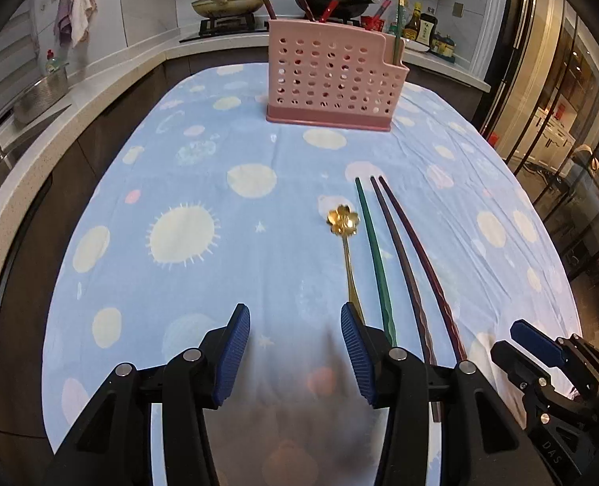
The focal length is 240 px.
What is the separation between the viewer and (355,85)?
0.849 feet

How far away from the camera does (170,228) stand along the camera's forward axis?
0.194 metres

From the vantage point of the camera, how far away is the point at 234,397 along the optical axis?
0.417 ft

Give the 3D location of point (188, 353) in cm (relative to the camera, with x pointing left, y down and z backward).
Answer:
(4.0, 4.0, -7.5)

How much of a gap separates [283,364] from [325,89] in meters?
0.302

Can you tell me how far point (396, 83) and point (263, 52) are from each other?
0.601m

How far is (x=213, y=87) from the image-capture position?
1.252 feet

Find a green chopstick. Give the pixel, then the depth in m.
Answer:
(375, 257), 0.194 m

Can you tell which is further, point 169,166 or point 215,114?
point 215,114

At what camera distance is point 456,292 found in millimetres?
180

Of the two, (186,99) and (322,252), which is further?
(186,99)

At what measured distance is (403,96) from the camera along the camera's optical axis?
1.412 ft

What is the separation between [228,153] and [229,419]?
25.6 centimetres

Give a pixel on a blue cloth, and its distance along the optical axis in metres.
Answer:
(199, 178), 0.230 metres

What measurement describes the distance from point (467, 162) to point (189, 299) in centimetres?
41.7

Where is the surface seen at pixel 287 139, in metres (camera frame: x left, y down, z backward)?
(0.014, -0.127, -0.279)

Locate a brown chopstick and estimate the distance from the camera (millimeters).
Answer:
(406,270), 188 millimeters

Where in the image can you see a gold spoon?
(347, 249)

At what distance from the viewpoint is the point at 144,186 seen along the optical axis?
0.221 meters

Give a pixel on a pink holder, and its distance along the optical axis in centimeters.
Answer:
(333, 77), 25.0 centimeters

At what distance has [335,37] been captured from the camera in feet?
0.664

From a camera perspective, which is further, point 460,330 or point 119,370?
point 460,330
